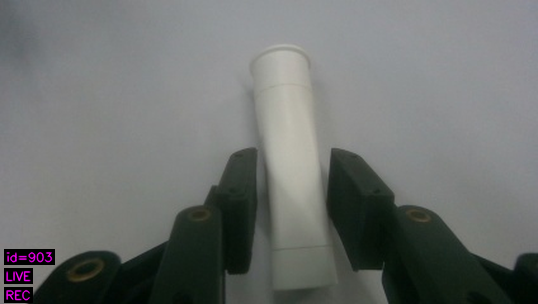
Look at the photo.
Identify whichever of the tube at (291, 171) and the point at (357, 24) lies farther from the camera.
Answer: the point at (357, 24)
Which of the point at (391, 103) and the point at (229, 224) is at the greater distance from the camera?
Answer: the point at (391, 103)
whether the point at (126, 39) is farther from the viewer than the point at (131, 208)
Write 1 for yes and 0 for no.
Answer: 1
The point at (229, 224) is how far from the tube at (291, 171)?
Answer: 0.033 m
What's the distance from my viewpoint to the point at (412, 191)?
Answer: 0.113 m
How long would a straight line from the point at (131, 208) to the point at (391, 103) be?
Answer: 0.124 m
